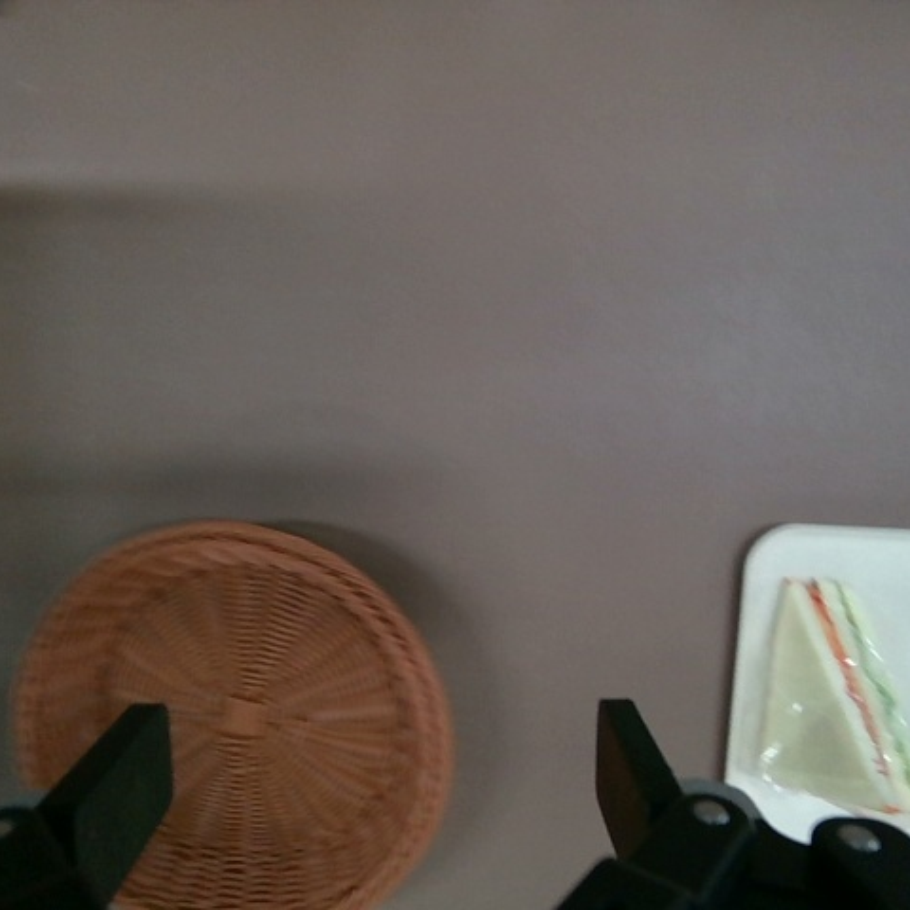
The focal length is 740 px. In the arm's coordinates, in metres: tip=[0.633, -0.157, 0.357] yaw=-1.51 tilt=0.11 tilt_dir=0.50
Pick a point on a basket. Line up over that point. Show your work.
Basket: at (245, 704)
Where the gripper would land: (483, 506)
Gap right in the picture ≈ -0.170 m
Gap up in the picture ≈ -0.138 m
Picture right, in the arm's axes = (cos(yaw), sin(yaw)) = (cos(-1.51), sin(-1.51)) = (0.061, -0.998)
Picture up, in the arm's axes = (-sin(yaw), cos(yaw)) = (0.998, 0.061)
Move = gap right × picture right + gap up × picture up = -0.170 × (0.061, -0.998) + (-0.138) × (0.998, 0.061) = (-0.148, 0.161) m
Target = tip + move = (0.633, -0.157) + (-0.148, 0.161) = (0.485, 0.004) m
Length of the move = √((-0.148)² + 0.161²) = 0.219 m
Already lined up (within 0.02 m)? 0.219 ≥ 0.02, so no
